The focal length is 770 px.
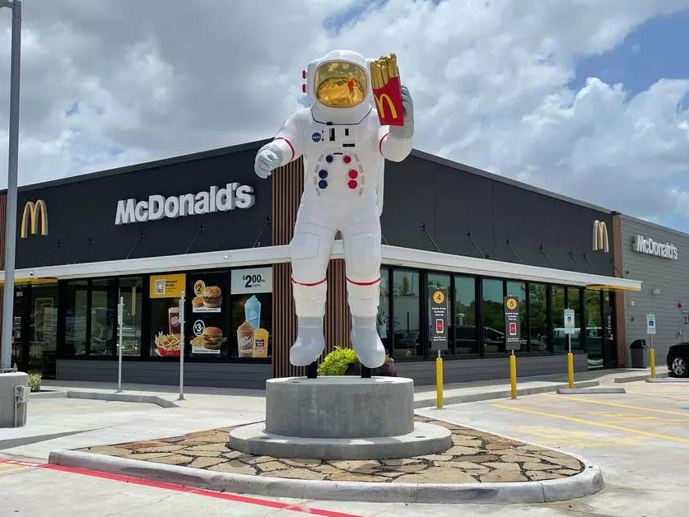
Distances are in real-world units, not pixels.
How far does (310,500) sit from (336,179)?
406 cm

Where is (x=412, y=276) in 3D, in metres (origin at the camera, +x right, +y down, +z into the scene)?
(1.68, 0.43, 18.98)

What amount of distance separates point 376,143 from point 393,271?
9170 mm

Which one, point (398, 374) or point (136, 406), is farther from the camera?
point (398, 374)

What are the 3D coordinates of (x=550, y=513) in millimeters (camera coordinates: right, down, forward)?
(1663, 2059, 6247)

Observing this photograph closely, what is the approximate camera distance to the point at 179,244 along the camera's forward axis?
65.2 feet

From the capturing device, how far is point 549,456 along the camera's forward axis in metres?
8.38

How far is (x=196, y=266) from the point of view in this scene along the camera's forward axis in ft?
62.2

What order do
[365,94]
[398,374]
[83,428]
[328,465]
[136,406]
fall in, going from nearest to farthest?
[328,465] → [365,94] → [83,428] → [136,406] → [398,374]

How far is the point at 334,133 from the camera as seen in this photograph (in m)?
9.22

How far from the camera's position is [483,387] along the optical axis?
18872mm

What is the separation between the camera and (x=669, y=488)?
7.29 m

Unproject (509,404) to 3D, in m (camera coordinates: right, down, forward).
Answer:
(3.38, 2.99, 15.79)

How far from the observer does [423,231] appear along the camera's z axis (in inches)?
757

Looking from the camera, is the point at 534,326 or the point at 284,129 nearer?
the point at 284,129

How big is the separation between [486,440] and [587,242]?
62.1 feet

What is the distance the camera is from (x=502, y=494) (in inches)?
260

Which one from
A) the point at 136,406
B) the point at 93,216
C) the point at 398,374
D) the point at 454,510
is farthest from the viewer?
the point at 93,216

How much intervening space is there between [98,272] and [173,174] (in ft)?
11.4

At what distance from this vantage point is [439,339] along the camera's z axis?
1625 cm

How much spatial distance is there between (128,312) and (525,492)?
16.2m

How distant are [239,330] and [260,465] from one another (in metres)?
11.1

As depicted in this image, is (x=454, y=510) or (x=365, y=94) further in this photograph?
(x=365, y=94)
